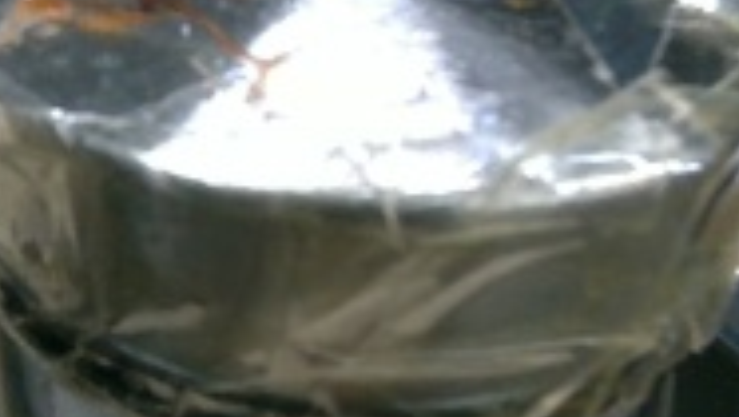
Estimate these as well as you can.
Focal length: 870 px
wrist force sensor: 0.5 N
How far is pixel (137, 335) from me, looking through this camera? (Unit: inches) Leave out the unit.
2.0

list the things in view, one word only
Container

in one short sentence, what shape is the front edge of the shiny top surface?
It's a gentle curve.

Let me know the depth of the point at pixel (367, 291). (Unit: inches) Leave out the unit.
1.9

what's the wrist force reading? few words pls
0.5 N

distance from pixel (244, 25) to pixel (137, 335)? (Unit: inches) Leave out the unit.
0.9

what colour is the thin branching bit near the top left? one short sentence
It's orange-brown.

